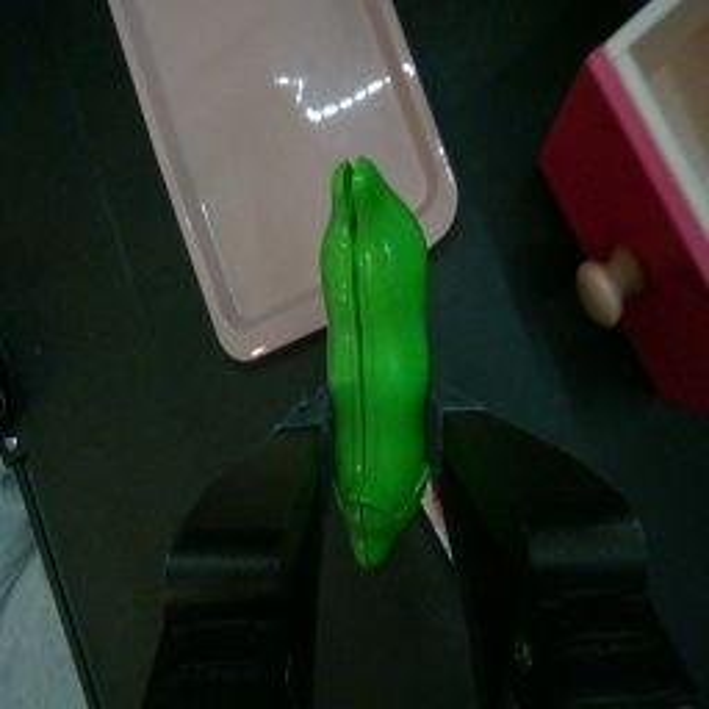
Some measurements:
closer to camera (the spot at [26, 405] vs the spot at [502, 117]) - The spot at [502, 117].
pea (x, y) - [375, 361]
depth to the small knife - Not visible.
